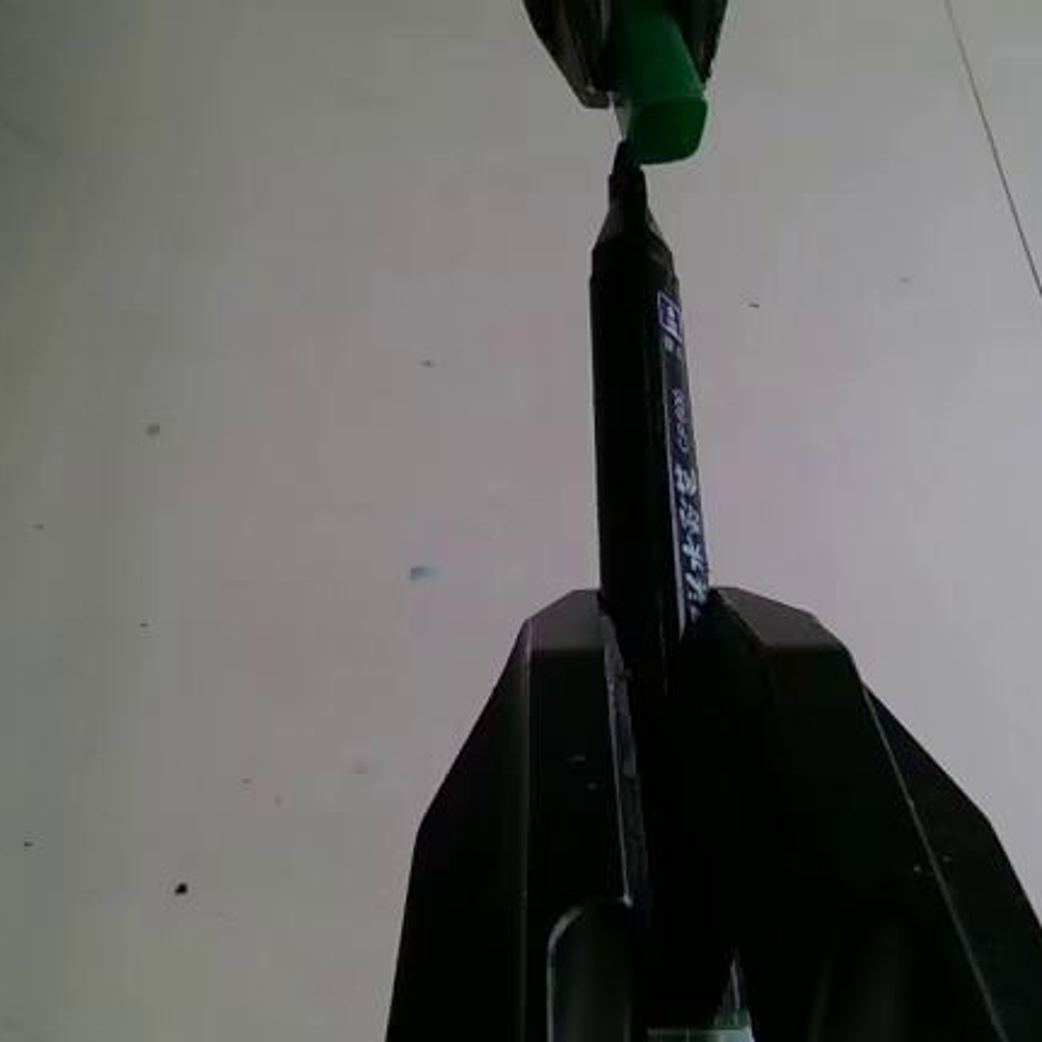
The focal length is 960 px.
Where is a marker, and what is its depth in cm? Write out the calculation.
Pixel: (646, 402)
Edges: (600, 588), (708, 581)
Apparent span = sqrt((708 - 600)^2 + (588 - 581)^2) = 108 px
Physical span ≈ 1.1 cm
Distance = focal length * physical span / apparent span = 960 * 1.1 / 108 = 9.8 cm
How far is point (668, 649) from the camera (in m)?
0.09
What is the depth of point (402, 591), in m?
0.17
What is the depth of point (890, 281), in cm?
26.5
